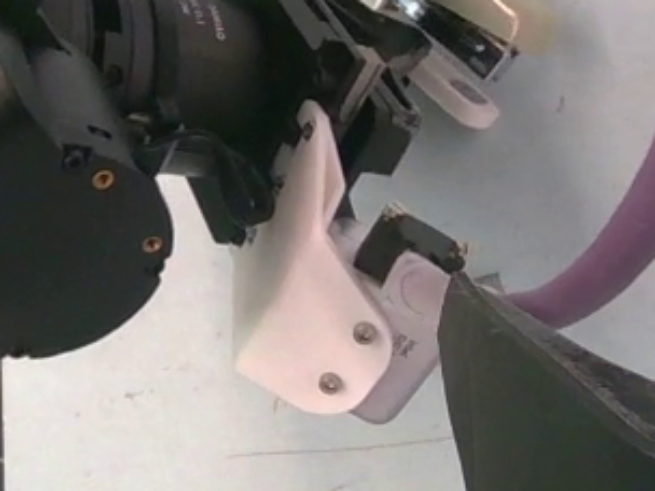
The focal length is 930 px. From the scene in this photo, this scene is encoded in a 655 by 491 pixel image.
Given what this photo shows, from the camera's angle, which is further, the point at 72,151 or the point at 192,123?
the point at 192,123

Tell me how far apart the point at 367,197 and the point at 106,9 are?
168mm

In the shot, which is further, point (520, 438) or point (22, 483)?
point (22, 483)

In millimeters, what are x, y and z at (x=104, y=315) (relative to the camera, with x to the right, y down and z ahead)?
(-48, 15, 196)

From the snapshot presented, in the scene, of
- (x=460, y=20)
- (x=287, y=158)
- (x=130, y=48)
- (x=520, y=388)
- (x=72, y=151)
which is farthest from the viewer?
(x=460, y=20)

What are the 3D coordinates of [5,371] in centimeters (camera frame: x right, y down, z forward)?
(-13.6, 5.3, 38.0)

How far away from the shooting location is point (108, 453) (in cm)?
36.6

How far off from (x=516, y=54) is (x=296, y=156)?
155 millimetres

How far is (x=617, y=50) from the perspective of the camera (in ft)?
1.278

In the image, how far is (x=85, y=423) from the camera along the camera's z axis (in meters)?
0.370

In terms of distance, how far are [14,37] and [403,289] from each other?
0.357ft

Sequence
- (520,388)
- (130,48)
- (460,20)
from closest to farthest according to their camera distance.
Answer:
(520,388), (130,48), (460,20)

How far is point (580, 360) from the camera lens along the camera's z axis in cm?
11.5

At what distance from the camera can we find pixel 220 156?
10.40 inches

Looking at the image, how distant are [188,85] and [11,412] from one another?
191mm

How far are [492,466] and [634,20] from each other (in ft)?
1.010

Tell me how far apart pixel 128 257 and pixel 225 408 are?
0.614 ft

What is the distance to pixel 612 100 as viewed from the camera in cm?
38.4

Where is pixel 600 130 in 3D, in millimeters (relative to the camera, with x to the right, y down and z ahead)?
(106, -46, 381)

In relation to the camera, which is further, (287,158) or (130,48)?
(287,158)

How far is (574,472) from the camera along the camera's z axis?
10.2 cm

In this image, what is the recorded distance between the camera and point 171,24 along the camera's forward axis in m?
0.249

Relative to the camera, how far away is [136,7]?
245 millimetres
